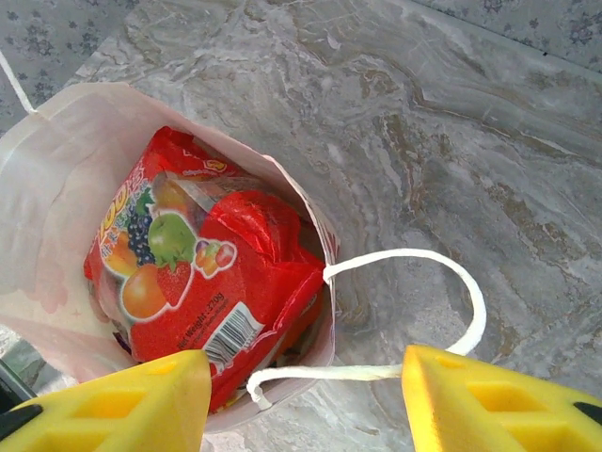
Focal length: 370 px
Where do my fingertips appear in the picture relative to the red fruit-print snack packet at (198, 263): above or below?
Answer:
In the picture, the fingertips are below the red fruit-print snack packet at (198, 263).
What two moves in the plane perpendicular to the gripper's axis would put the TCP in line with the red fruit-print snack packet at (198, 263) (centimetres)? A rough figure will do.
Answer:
The in-plane displacement from the gripper axis to the red fruit-print snack packet at (198, 263) amounts to 6 cm left and 4 cm down.
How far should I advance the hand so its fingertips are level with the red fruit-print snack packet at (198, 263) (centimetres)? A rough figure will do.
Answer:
Ignoring sideways offset, the red fruit-print snack packet at (198, 263) is ahead of the fingertips along the approach axis by 12 cm.
